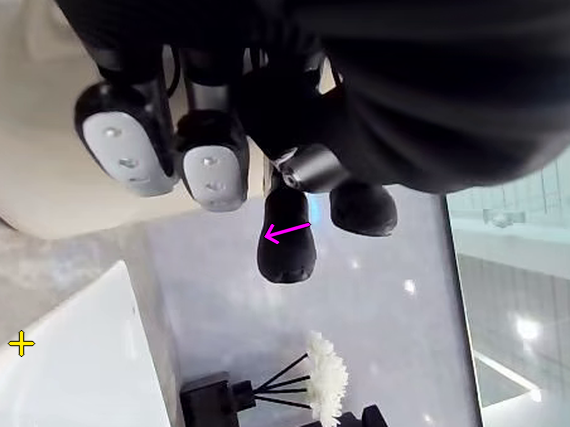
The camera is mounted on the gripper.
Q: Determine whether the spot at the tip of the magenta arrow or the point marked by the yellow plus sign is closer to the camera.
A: The spot at the tip of the magenta arrow
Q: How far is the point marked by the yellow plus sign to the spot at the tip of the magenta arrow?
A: 117 millimeters
